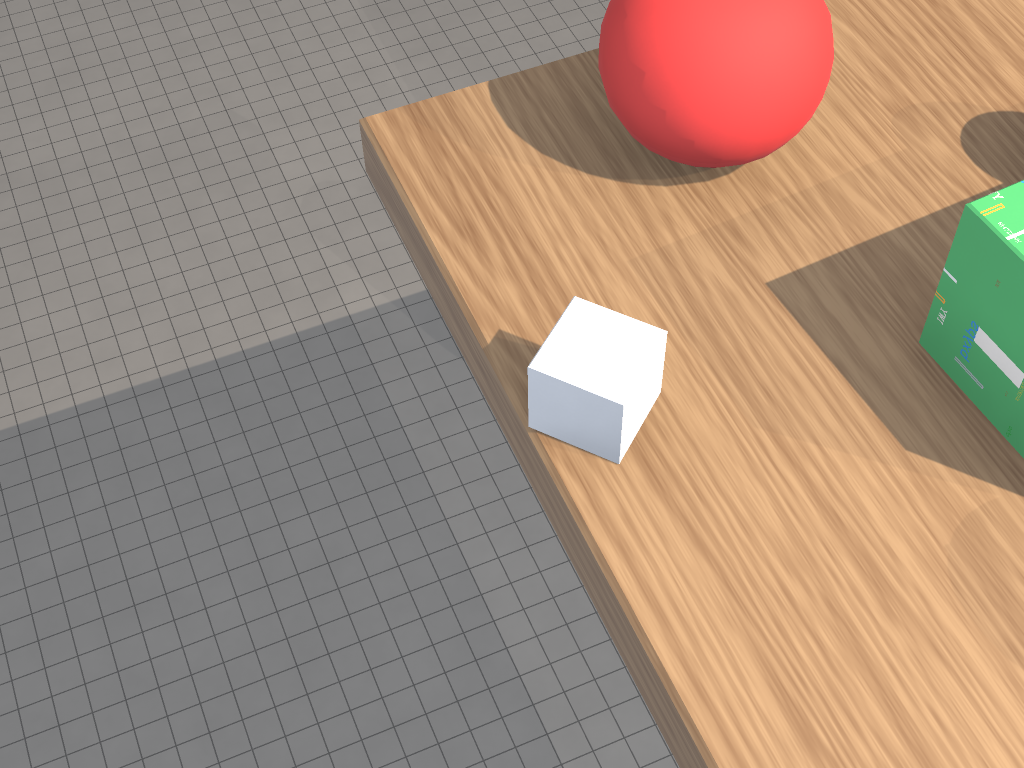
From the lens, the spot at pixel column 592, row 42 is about 1.93 metres away.
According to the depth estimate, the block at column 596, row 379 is 0.40 metres from the camera.
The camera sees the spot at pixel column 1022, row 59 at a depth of 0.52 metres.
